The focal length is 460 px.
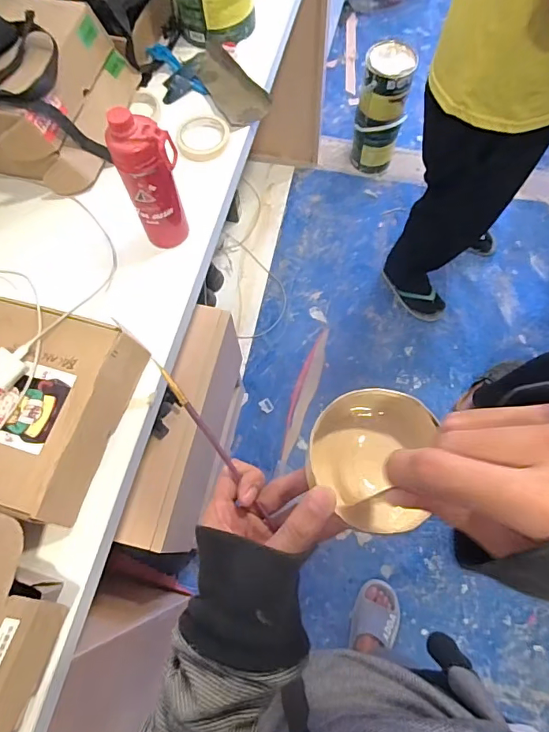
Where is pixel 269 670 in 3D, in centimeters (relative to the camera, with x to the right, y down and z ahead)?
(-0.3, 16.5, 24.8)

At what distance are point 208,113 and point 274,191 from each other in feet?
3.406

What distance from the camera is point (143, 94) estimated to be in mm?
913

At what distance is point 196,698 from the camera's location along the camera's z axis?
0.244 meters

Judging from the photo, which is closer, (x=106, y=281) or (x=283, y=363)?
(x=106, y=281)

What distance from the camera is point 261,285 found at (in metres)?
1.693

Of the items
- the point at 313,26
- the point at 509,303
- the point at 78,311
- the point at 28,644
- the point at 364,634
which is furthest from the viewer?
the point at 509,303

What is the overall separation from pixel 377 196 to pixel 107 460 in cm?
158.8

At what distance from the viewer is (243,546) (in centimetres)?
26.6

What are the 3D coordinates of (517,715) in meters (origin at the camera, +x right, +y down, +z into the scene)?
(0.636, 0.914, 1.198)

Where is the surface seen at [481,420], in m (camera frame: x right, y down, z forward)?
(0.088, 0.023, 0.194)

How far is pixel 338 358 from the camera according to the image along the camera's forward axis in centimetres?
160.1

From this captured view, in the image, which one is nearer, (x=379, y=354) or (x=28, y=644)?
(x=28, y=644)

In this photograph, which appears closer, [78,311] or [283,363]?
[78,311]

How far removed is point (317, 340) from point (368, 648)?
0.945 metres

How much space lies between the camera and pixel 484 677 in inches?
48.47

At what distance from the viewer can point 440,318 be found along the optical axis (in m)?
1.615

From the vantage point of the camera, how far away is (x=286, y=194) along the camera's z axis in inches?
72.99

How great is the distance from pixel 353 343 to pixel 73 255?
1.052 metres

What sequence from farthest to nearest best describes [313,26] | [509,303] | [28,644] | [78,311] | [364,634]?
[509,303], [313,26], [364,634], [78,311], [28,644]

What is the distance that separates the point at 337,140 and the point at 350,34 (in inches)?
29.90

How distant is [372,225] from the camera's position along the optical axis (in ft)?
5.876

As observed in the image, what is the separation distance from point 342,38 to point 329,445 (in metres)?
2.601
